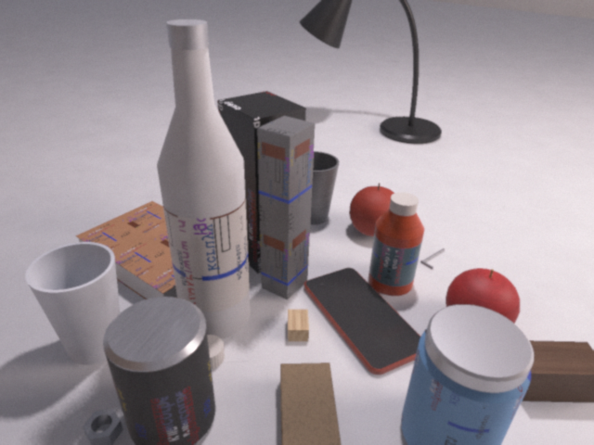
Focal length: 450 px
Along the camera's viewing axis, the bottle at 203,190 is 372mm out.
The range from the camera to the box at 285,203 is 453mm.
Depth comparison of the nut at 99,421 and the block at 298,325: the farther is the block.
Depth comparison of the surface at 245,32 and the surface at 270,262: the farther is the surface at 245,32.
